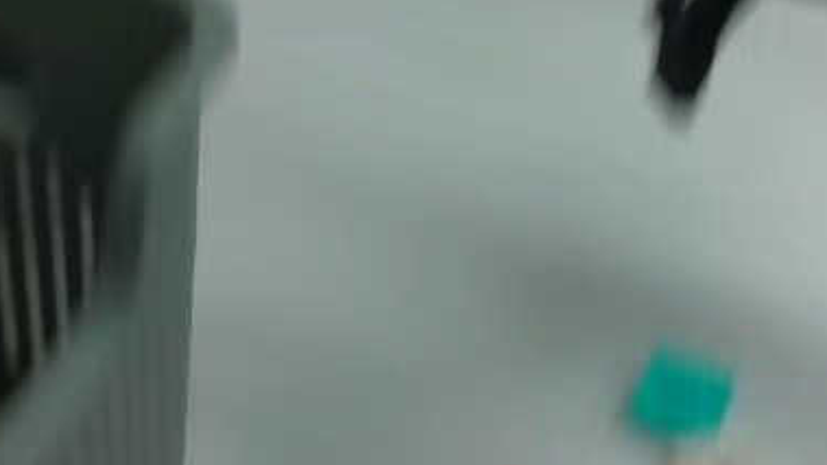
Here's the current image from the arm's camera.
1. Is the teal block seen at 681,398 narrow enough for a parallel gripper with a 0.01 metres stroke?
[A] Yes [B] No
B
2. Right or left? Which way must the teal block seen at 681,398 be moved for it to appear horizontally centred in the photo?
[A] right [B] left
B
